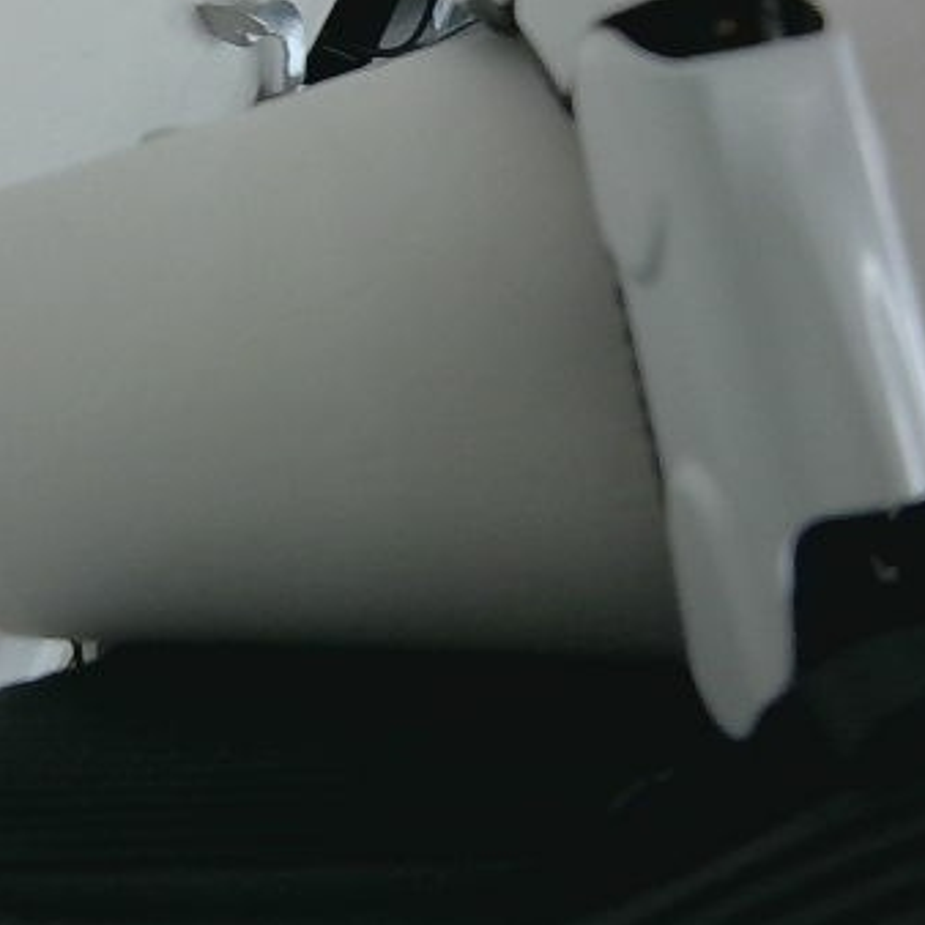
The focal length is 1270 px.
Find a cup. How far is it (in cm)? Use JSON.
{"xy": [280, 420], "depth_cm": 11.1}
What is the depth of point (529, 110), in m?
0.113
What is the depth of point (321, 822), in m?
0.091
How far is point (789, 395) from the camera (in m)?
0.084
